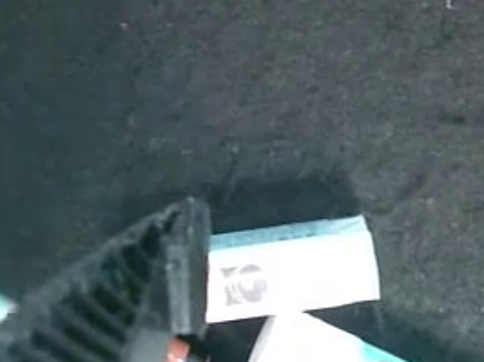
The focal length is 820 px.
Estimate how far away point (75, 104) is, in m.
0.197
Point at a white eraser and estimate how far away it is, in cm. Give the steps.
Location: (305, 265)
Edges: (283, 227), (294, 309)
Size in pixels = sqrt((294 - 283)^2 + (309 - 227)^2) = 83 px
Actual size ≈ 1.9 cm
Depth = focal length * actual size / size in pixels = 820 * 1.9 / 83 = 18.8 cm
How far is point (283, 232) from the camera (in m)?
0.194
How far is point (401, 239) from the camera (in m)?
0.199
